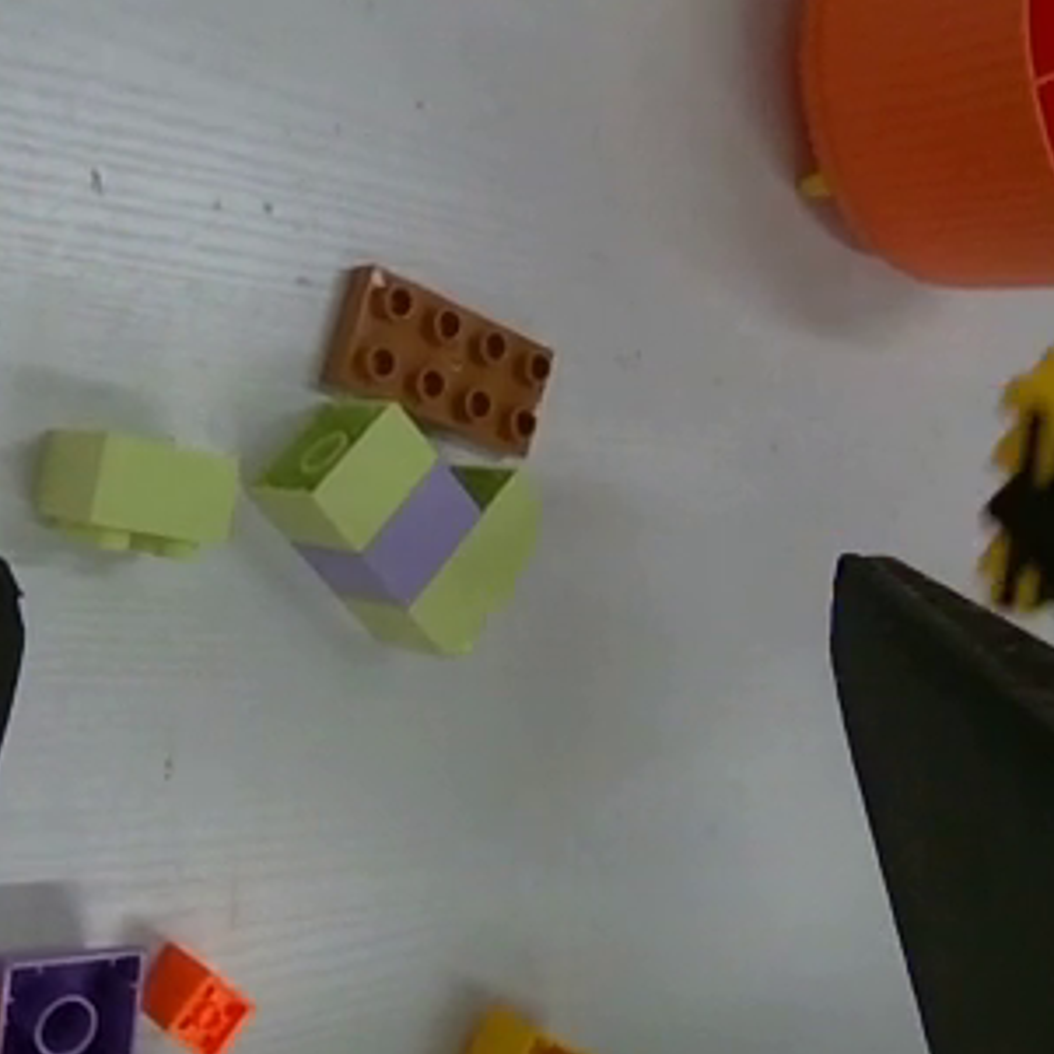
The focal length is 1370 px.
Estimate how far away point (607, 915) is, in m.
0.41
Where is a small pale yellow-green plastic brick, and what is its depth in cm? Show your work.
Pixel: (113, 488)
Edge pixels: (36, 480), (234, 508)
Apparent size = √((234 − 36)² + (508 − 480)²) = 200 px
Actual size ≈ 4.4 cm
Distance from the camera = focal length × actual size / apparent size = 1370 × 4.4 / 200 = 30.1 cm
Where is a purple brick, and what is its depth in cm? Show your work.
Pixel: (407, 555)
Edge pixels: (329, 587), (475, 504)
Apparent size = √((475 − 329)² + (587 − 504)²) = 168 px
Actual size ≈ 4.1 cm
Distance from the camera = focal length × actual size / apparent size = 1370 × 4.1 / 168 = 33.4 cm
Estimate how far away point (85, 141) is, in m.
0.30
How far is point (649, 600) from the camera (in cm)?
41.7
